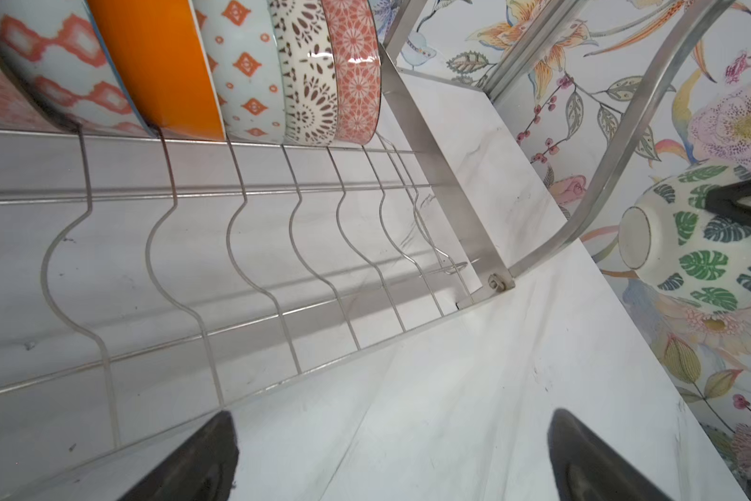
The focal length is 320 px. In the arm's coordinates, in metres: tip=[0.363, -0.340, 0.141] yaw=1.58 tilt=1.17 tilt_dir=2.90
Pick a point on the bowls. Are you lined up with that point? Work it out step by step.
Bowls: pixel (156, 54)
Going straight down, the gripper lands at: (284, 462)
Gap right in the image ≈ -0.116 m
Gap up in the image ≈ 0.143 m
Image right, in the arm's axes = (cos(yaw), sin(yaw)) = (cos(1.58), sin(1.58)) = (-0.009, 1.000)
Image up, in the arm's axes = (-sin(yaw), cos(yaw)) = (-1.000, -0.009)
Move = gap right × image right + gap up × image up = -0.116 × (-0.009, 1.000) + 0.143 × (-1.000, -0.009) = (-0.142, -0.117) m
New position = tip + move = (0.363, -0.340) + (-0.142, -0.117) = (0.221, -0.457) m
Length of the move = √((-0.142)² + (-0.117)²) = 0.184 m
Lined up (within 0.02 m)? 0.184 ≥ 0.02, so no
